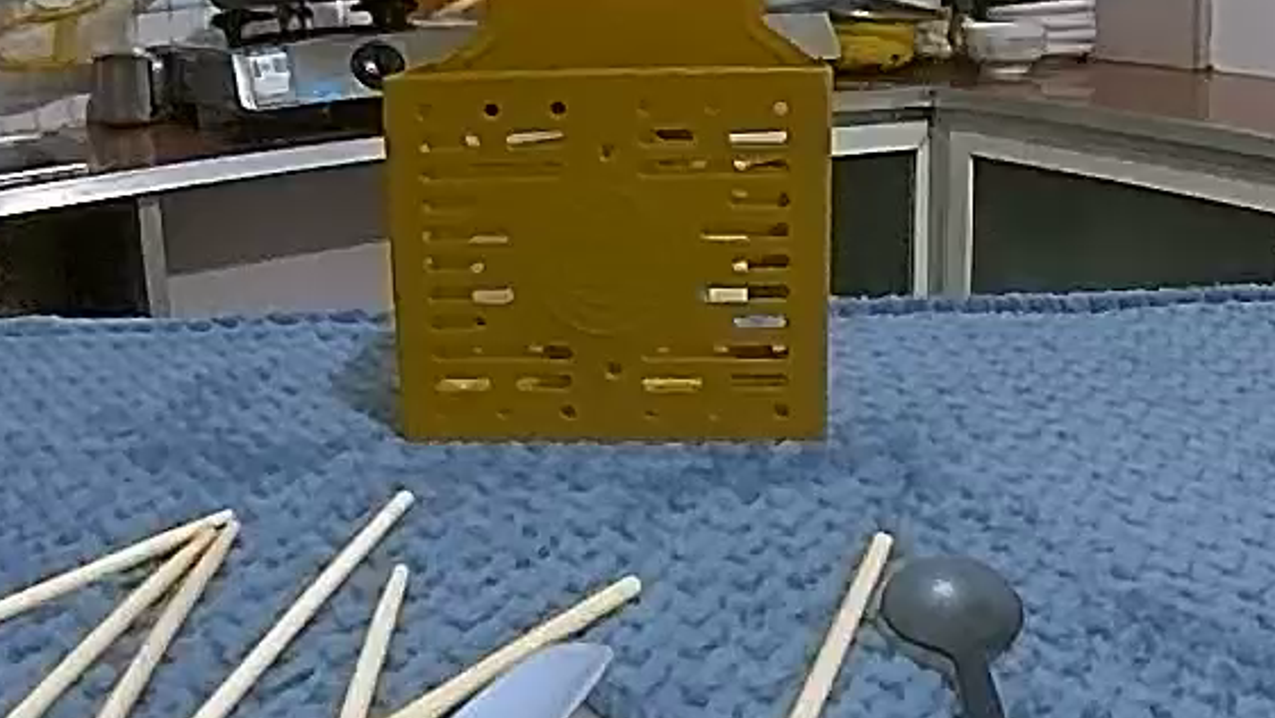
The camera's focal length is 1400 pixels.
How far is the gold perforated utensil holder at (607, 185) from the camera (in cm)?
47.5
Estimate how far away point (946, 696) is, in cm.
32.3
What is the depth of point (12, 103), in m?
1.489
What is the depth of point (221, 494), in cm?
43.1
